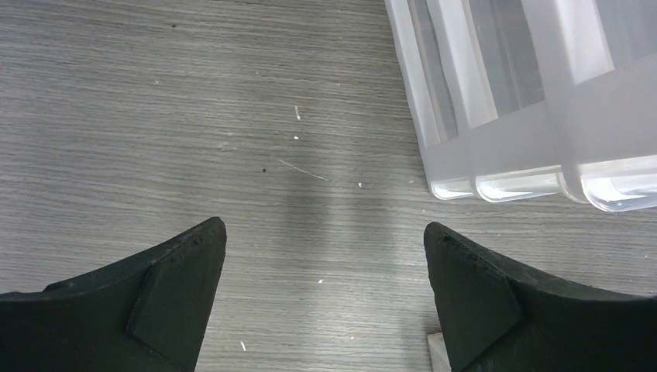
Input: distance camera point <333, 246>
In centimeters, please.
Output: 23.4 cm
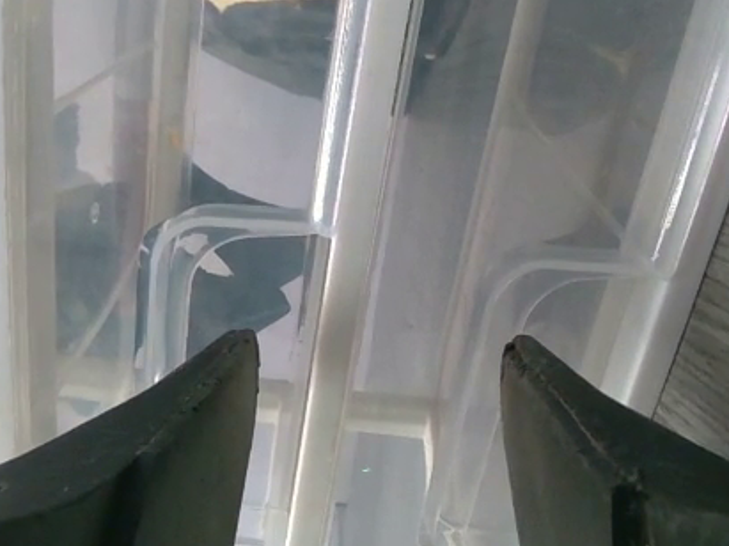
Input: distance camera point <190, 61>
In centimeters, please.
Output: 14.4 cm
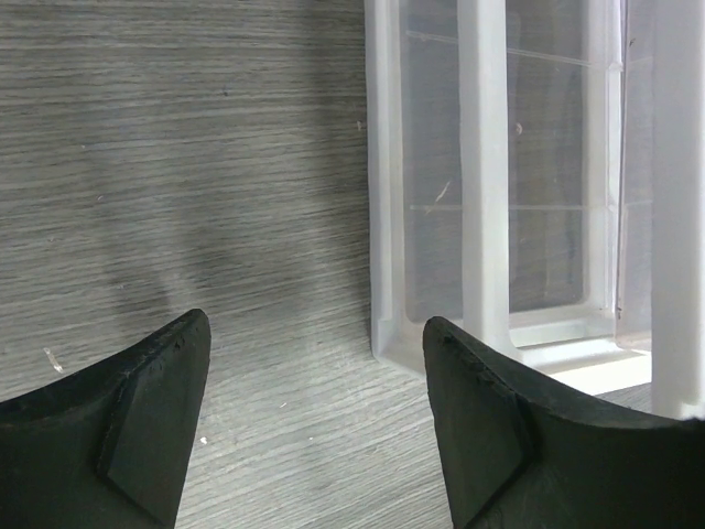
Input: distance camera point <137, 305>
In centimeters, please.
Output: 18.1 cm
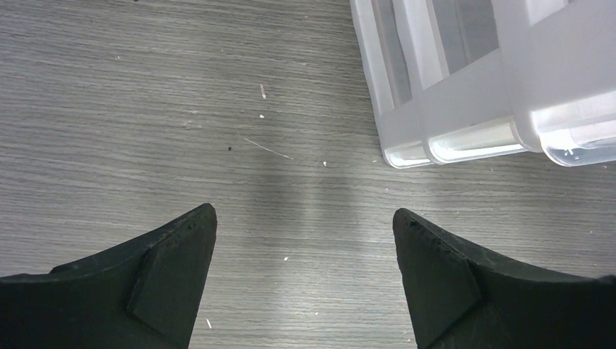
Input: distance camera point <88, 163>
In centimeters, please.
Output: 21.0 cm
